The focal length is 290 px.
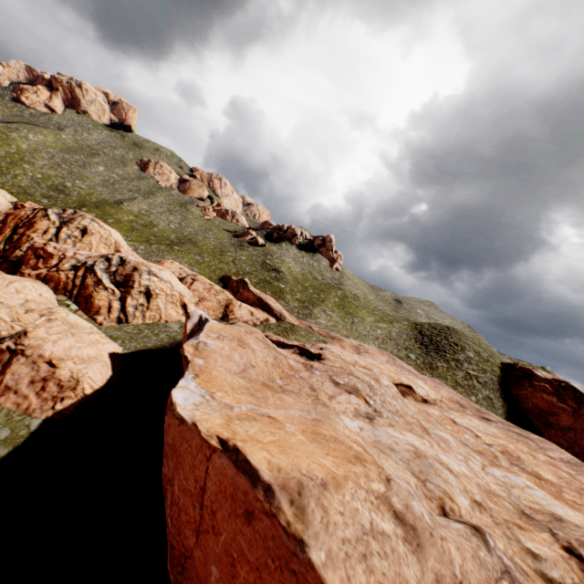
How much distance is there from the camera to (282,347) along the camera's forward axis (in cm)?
3312

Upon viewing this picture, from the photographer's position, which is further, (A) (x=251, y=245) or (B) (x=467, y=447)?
(A) (x=251, y=245)

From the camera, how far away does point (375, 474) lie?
12.2 meters

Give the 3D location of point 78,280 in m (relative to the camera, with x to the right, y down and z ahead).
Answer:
(-23.50, -1.25, 32.06)

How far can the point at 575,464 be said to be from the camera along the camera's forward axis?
24875 millimetres

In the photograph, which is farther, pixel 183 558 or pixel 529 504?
pixel 529 504

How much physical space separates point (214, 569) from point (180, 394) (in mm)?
7012

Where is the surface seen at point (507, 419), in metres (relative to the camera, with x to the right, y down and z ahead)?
(28.89, 17.04, 39.09)

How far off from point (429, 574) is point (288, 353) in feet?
55.1

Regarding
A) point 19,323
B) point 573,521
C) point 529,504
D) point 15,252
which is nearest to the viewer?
point 573,521

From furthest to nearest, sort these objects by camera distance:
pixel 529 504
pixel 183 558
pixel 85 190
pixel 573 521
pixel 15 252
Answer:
pixel 85 190 → pixel 15 252 → pixel 529 504 → pixel 573 521 → pixel 183 558

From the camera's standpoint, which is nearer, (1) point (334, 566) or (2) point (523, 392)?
(1) point (334, 566)

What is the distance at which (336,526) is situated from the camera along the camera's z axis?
8695mm

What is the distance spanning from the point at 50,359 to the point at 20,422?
4.39 metres

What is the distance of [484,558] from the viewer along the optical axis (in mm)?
11594

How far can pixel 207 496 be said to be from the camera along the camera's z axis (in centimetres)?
1009

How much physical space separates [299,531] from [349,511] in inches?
94.0

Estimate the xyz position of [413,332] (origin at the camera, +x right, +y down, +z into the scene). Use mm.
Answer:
(23232, 7744, 55688)

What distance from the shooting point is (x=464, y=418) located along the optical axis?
1209 inches

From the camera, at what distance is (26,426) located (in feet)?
60.2

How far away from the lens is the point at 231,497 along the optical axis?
9.46 metres

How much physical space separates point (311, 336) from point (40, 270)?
33100 millimetres

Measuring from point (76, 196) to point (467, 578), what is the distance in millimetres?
82860
